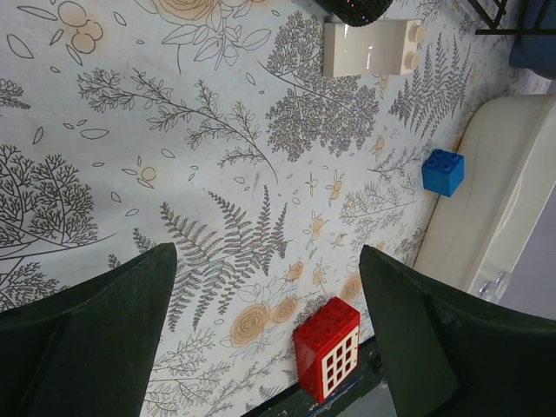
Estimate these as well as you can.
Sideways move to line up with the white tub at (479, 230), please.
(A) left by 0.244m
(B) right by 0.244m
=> B
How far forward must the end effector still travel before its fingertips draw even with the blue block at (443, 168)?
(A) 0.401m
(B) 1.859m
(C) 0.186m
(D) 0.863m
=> C
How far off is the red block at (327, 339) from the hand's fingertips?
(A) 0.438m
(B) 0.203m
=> B
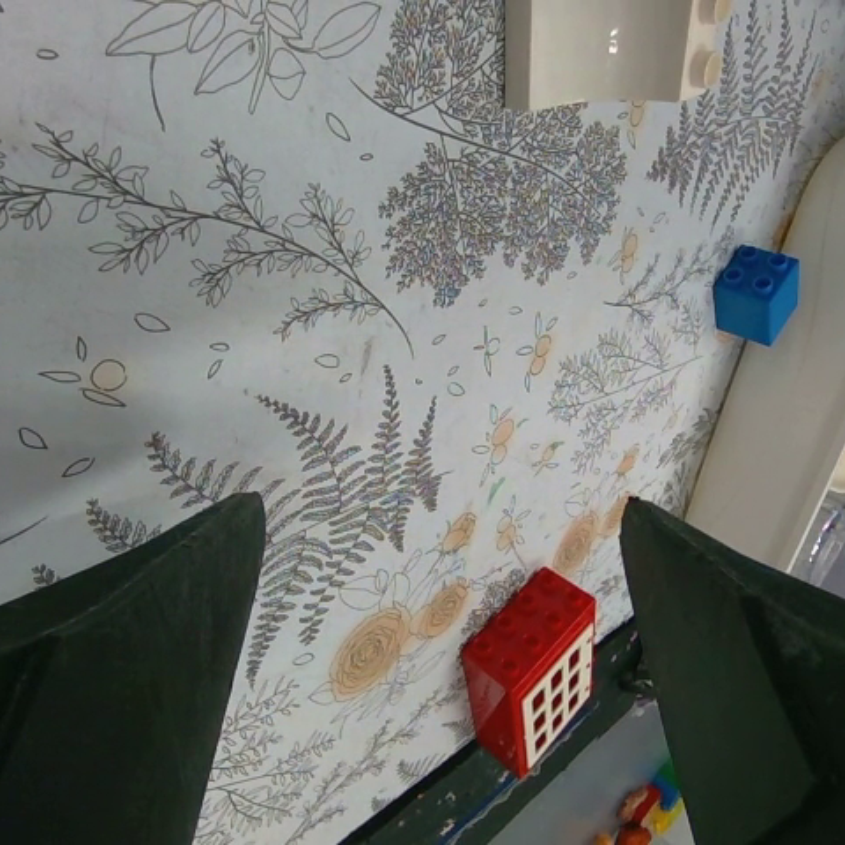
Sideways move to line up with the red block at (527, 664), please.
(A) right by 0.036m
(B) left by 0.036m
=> A
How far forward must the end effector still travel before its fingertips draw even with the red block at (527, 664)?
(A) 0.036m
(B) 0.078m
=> A
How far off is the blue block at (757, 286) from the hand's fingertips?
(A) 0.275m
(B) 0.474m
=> A
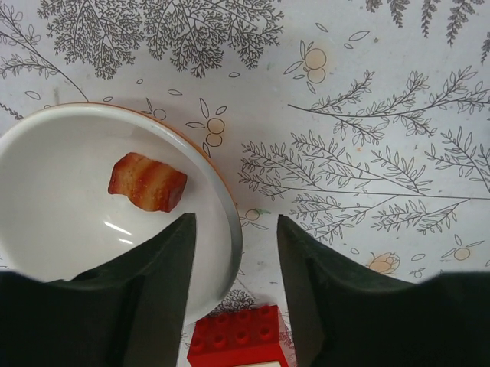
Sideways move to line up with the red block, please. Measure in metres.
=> Right by 0.004m.
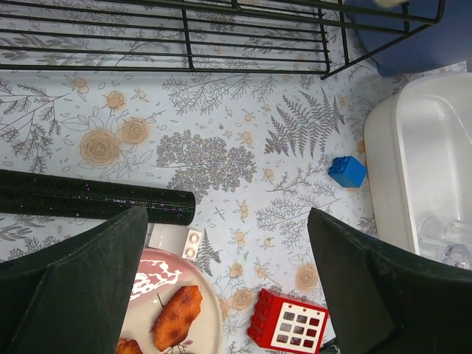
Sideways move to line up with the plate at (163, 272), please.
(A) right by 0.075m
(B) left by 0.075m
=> B
